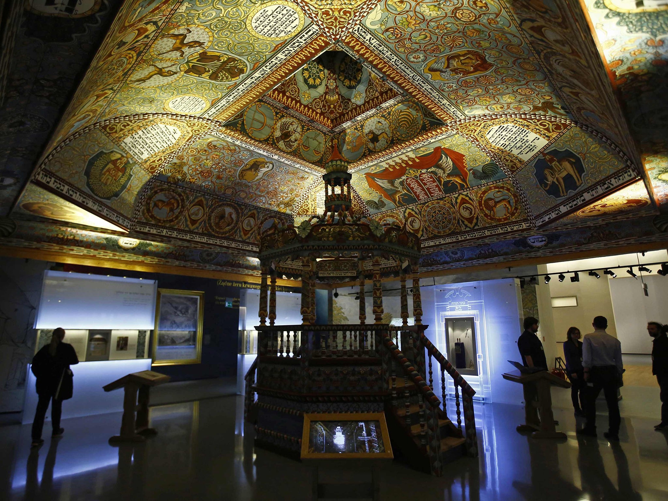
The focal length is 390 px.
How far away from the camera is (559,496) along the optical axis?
3941mm

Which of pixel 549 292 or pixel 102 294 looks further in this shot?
pixel 549 292

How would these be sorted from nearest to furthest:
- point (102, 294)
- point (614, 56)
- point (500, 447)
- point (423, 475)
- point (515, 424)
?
point (614, 56) < point (423, 475) < point (500, 447) < point (515, 424) < point (102, 294)

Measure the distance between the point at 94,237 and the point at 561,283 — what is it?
1673 cm

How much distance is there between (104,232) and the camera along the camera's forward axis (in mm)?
8484

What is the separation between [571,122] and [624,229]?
131 inches

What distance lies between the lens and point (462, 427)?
7.09 meters

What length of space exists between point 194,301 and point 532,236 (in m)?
8.82

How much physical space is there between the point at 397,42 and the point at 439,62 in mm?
738

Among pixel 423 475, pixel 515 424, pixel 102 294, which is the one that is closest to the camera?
pixel 423 475

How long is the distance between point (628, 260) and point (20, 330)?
46.6 feet

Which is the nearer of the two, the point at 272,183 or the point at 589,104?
the point at 589,104

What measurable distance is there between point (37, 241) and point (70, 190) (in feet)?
7.71

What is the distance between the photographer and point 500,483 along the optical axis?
4328 millimetres

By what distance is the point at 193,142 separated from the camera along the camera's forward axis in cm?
802

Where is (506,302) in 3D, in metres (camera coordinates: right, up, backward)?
(4.37, -1.32, -9.93)

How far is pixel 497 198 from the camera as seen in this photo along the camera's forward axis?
9406mm

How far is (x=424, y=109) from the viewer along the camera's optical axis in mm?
7574

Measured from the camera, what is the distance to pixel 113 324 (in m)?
8.95

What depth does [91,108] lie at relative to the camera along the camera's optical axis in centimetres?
512

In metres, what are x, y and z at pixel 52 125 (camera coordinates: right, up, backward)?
(-2.94, 1.31, -4.09)

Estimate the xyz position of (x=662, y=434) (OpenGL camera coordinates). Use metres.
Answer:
(5.24, -2.94, -6.26)

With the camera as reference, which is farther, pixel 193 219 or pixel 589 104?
pixel 193 219
